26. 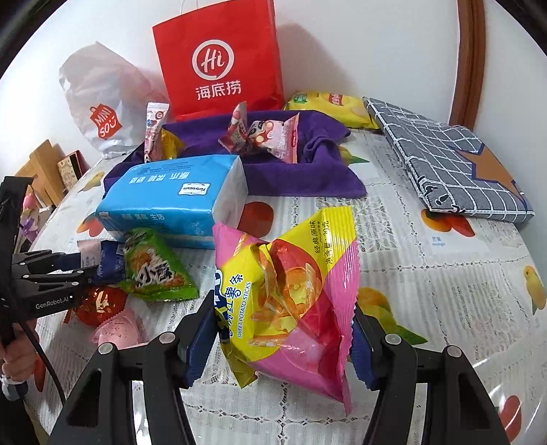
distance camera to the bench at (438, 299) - 14.2 centimetres.
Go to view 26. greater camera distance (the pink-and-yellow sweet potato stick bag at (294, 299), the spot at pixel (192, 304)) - The spot at pixel (192, 304).
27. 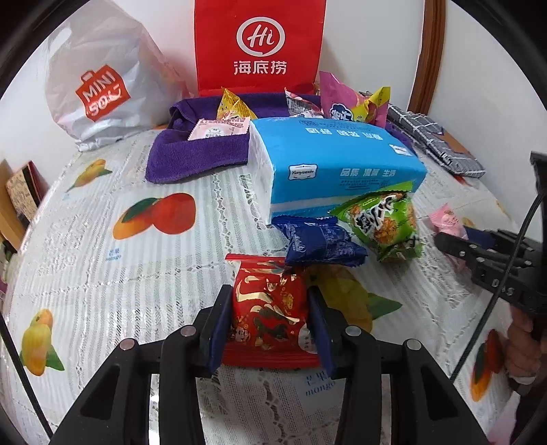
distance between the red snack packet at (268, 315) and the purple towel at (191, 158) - 16.1 centimetres.
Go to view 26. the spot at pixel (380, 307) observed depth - 14.9 centimetres.
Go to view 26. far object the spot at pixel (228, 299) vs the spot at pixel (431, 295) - The spot at pixel (431, 295).
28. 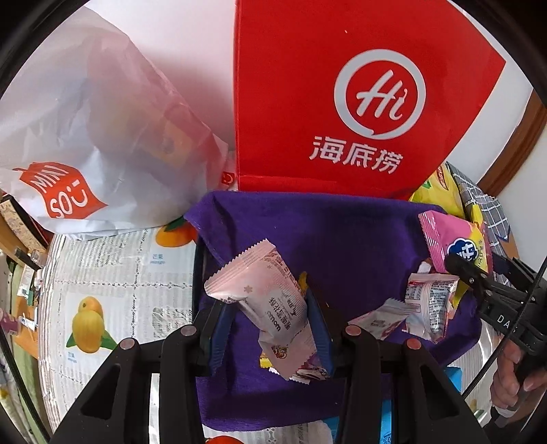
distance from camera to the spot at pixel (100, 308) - 16.1 centimetres.
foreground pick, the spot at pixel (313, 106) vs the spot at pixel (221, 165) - The spot at pixel (313, 106).
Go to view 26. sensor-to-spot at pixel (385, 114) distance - 31.2 centimetres.
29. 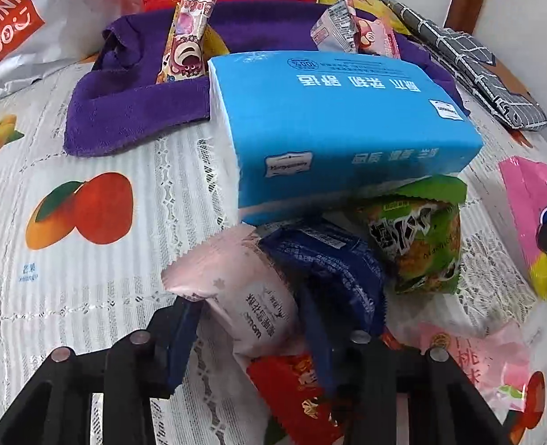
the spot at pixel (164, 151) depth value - 16.5 centimetres.
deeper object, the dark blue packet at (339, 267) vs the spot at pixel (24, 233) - The spot at pixel (24, 233).
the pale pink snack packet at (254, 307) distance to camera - 10.0 centimetres.
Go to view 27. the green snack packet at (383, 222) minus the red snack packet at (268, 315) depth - 3.4 centimetres.
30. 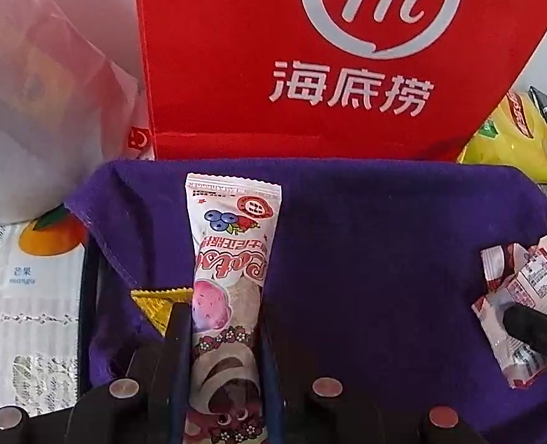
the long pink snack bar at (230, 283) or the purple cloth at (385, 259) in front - The long pink snack bar.
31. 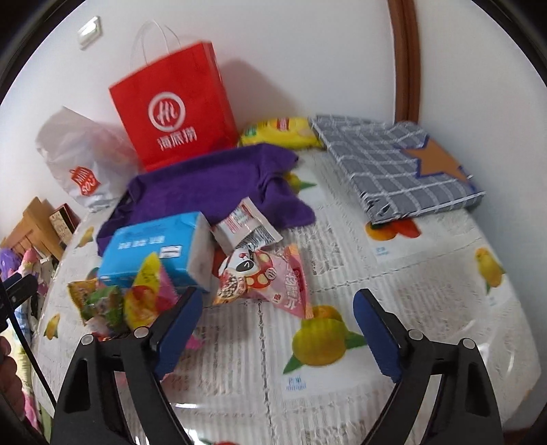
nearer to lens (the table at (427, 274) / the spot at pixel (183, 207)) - The table at (427, 274).
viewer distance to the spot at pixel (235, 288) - 17.4 centimetres.
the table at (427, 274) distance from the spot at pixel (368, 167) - 18.6 centimetres.
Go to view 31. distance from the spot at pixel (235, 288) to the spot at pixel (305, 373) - 9.9 centimetres.
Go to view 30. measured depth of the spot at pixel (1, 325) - 17.7 centimetres.
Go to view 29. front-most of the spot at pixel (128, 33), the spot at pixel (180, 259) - The spot at pixel (180, 259).
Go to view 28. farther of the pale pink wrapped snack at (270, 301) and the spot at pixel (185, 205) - The spot at pixel (185, 205).
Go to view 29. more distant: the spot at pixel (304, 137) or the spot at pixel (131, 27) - The spot at pixel (131, 27).
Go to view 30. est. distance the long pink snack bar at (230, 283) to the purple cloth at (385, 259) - 15.7 centimetres.
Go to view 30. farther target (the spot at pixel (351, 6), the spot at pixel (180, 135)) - The spot at pixel (180, 135).
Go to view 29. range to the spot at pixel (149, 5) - 23.1 centimetres.
